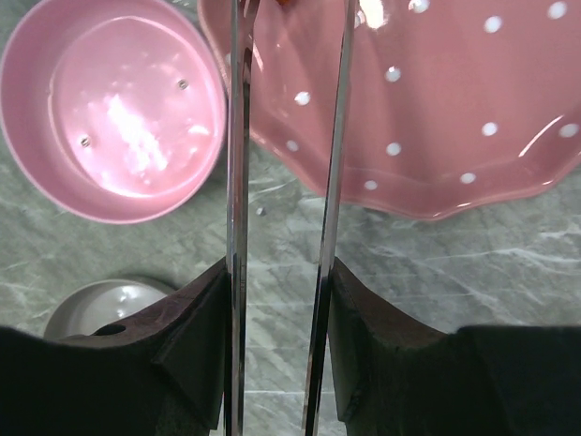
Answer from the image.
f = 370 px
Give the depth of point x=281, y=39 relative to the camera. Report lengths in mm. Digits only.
173
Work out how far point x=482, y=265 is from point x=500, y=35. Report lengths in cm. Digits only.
11.8
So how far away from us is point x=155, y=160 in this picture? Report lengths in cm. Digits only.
20.3
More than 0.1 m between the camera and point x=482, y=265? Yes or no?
yes
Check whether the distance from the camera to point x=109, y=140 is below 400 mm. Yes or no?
yes
